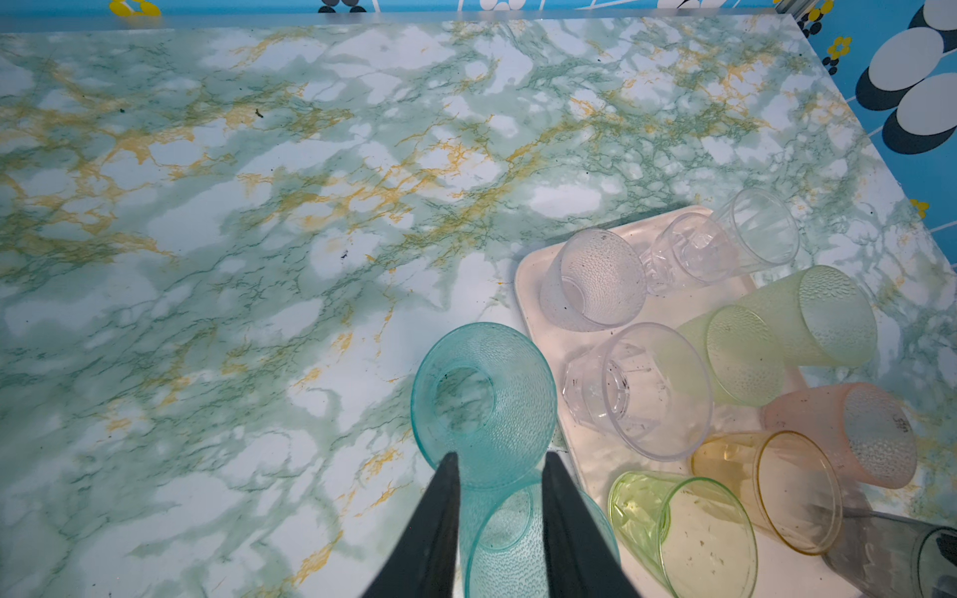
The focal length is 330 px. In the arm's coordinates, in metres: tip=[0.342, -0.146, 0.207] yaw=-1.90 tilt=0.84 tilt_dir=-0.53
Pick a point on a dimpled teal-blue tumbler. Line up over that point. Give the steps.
Dimpled teal-blue tumbler: pixel (483, 389)
Spot straight below the gripper: (443, 432)
Offset right in the picture ≈ 0.034 m
Offset up in the picture ≈ 0.032 m
Picture right, in the arm's axes = (cos(yaw), sin(yaw)) = (cos(-1.90), sin(-1.90)) = (-0.323, -0.946)
Picture up, in the arm's axes = (-sin(yaw), cos(yaw)) = (0.946, -0.323)
Move = offset right · picture right + offset up · picture up = 0.034 · (-0.323, -0.946) + 0.032 · (0.946, -0.323) = (0.019, -0.042) m
New position = tip + move = (0.342, -0.146) + (0.019, -0.042) = (0.361, -0.188) m
Distance to move = √(0.019² + (-0.042)²) = 0.046 m
Already lined up (within 0.02 m)? 0.046 ≥ 0.02, so no
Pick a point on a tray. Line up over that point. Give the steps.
Tray: pixel (792, 574)
Spot straight below the gripper: (443, 432)
Offset right in the picture ≈ 0.317 m
Offset up in the picture ≈ -0.117 m
Picture right, in the arm's axes = (cos(yaw), sin(yaw)) = (cos(-1.90), sin(-1.90)) = (-0.323, -0.946)
Picture up, in the arm's axes = (-sin(yaw), cos(yaw)) = (0.946, -0.323)
Move = offset right · picture right + offset up · picture up = 0.317 · (-0.323, -0.946) + (-0.117) · (0.946, -0.323) = (-0.213, -0.262) m
New position = tip + move = (0.342, -0.146) + (-0.213, -0.262) = (0.129, -0.408) m
Distance to move = √((-0.213)² + (-0.262)²) = 0.338 m
Already lined up (within 0.02 m)? 0.338 ≥ 0.02, so no
